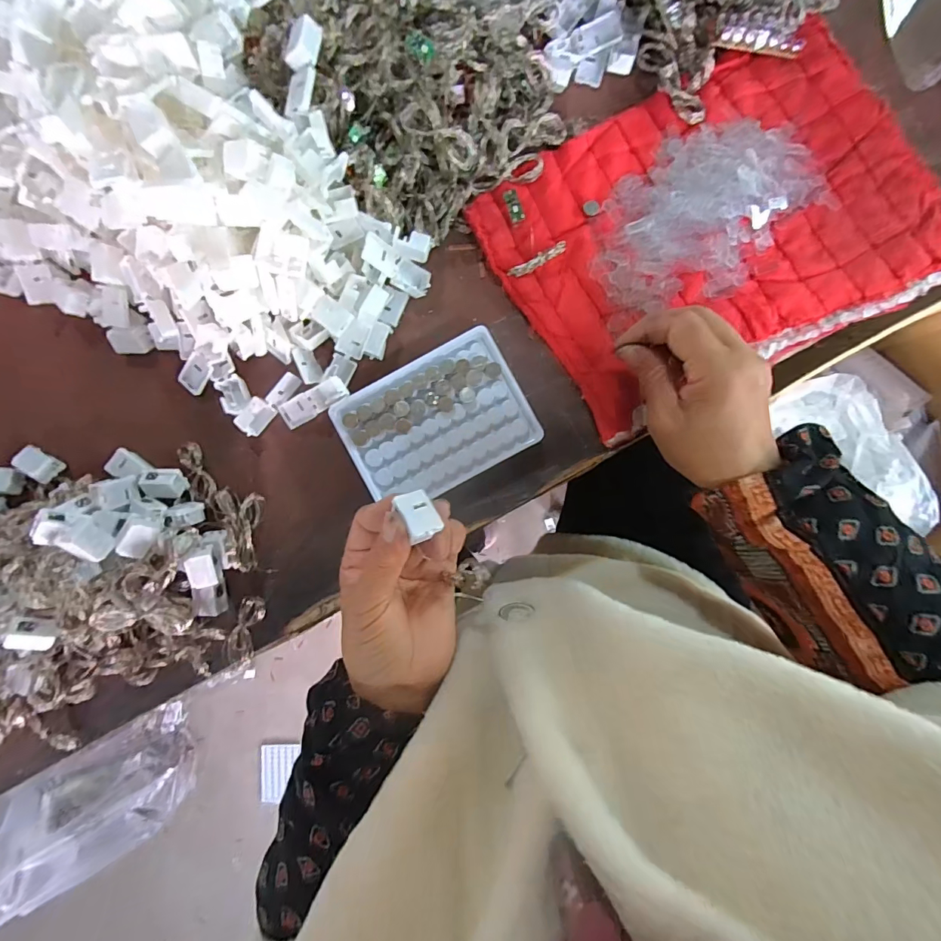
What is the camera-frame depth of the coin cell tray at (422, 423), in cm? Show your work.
Opposite edges: (355, 467), (516, 380)
Actual size across the line of sight ≈ 13.5 cm
Apparent size = √((516 − 355)² + (467 − 380)²) = 183 px
Focal length ≈ 450 px
Depth = focal length × actual size / apparent size = 450 × 13.5 / 183 = 33.2 cm
